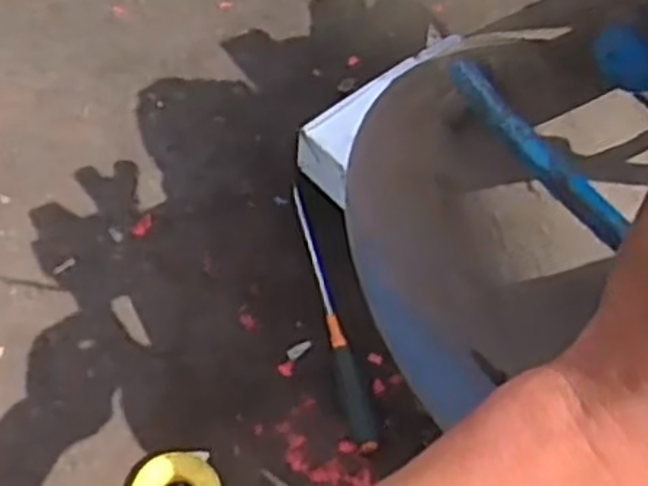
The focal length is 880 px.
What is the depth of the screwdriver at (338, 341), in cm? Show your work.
Edges: (293, 186), (374, 450)
Actual size parallel to the image plane ≈ 24.6 cm
Size in pixels = sqrt((374 - 293)^2 + (450 - 186)^2) = 276 px
Distance from the camera = focal length * actual size / size in pixels = 880 * 24.6 / 276 = 78.4 cm
